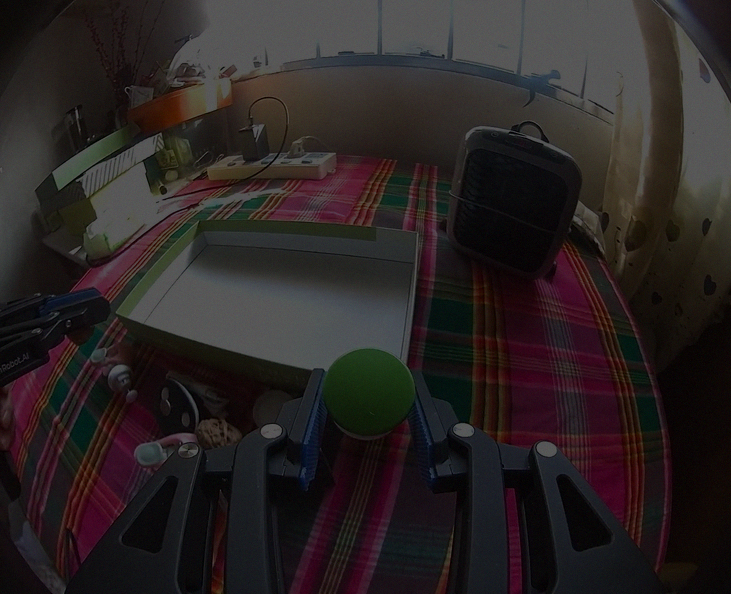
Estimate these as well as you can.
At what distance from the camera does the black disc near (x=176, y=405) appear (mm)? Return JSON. {"result_mm": 143}
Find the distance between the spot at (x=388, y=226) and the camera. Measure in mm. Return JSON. {"result_mm": 306}
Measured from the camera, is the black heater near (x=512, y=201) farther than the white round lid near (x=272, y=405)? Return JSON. {"result": true}
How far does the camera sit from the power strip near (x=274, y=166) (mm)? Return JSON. {"result_mm": 413}
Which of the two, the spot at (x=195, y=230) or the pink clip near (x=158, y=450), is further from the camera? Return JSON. {"result": "spot at (x=195, y=230)"}
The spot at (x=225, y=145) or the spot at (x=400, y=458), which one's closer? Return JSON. {"result": "spot at (x=400, y=458)"}
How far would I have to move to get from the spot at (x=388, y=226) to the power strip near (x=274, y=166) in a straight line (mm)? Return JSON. {"result_mm": 252}
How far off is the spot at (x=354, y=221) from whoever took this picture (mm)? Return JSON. {"result_mm": 318}
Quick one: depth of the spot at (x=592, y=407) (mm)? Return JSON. {"result_mm": 153}
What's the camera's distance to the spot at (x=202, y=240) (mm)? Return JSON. {"result_mm": 277}
